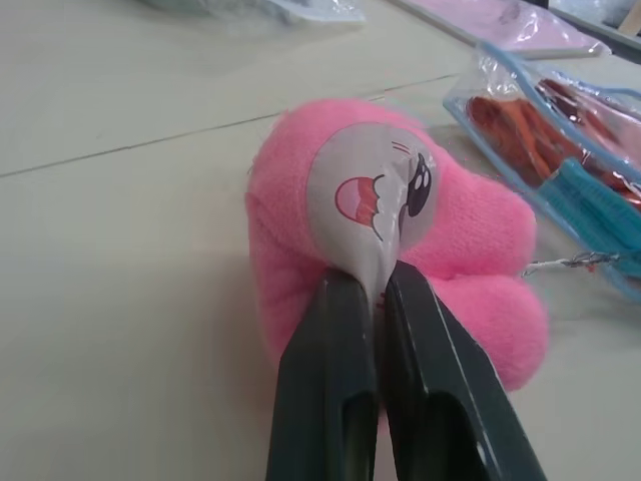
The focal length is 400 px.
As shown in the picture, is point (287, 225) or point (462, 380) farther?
point (287, 225)

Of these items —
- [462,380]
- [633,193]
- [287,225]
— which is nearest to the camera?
[462,380]

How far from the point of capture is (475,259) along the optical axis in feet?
0.350

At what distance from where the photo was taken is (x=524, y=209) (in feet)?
0.384

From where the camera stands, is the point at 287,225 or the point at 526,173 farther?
the point at 526,173

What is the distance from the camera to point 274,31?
1.109ft

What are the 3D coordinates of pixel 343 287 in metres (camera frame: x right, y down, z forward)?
(0.004, 0.008, 0.075)

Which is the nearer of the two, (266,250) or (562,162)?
(266,250)

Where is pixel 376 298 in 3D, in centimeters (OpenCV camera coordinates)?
(1.1, 1.1, 7.7)

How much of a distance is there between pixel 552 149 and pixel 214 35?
0.829 feet

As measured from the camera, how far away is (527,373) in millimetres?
94

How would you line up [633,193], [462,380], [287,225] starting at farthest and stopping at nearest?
[633,193] > [287,225] > [462,380]

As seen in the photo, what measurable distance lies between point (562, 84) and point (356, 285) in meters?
0.240

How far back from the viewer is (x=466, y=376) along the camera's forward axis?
0.060m

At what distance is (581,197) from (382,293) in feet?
0.547

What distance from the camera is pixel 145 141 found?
193mm

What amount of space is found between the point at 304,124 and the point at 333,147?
1.3 cm

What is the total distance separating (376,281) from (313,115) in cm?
4.8

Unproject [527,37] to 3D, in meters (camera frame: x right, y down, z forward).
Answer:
(0.284, -0.281, 0.531)

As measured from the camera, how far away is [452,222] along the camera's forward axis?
4.17 inches

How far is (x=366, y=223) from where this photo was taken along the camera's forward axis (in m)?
0.081

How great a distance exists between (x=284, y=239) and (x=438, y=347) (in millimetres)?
41

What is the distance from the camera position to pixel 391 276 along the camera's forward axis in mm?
80
